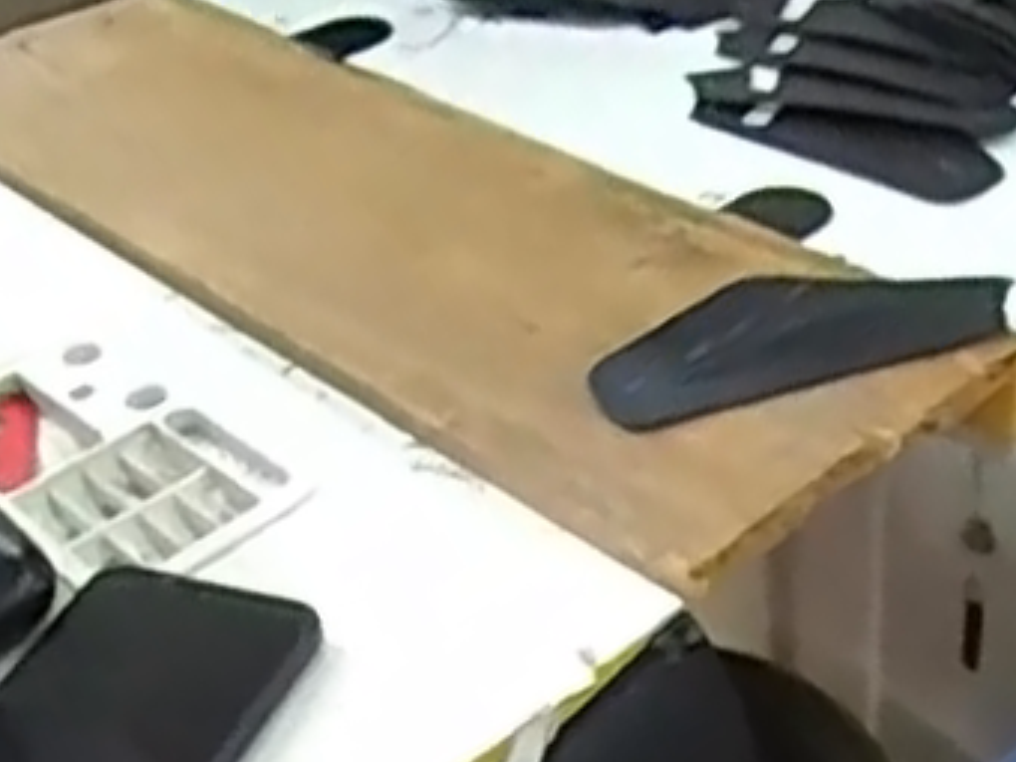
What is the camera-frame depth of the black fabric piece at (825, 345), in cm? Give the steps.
Edges: (587, 387), (1003, 277)
Real size across the view ≈ 14.3 cm
Apparent size = √((1003 - 587)² + (387 - 277)²) = 430 px
Focal length ≈ 1840 px
Depth = focal length × real size / apparent size = 1840 × 14.3 / 430 = 61.2 cm
